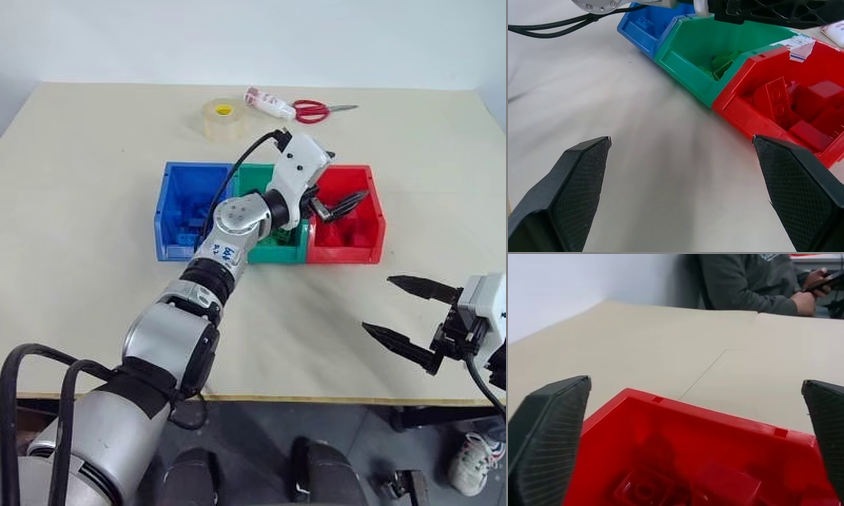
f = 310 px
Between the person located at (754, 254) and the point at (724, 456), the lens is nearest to the point at (724, 456).
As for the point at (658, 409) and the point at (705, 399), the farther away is the point at (705, 399).
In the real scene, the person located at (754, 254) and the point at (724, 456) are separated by eight hundred seventy-five millimetres, point to point.
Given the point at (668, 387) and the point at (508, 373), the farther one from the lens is the point at (508, 373).
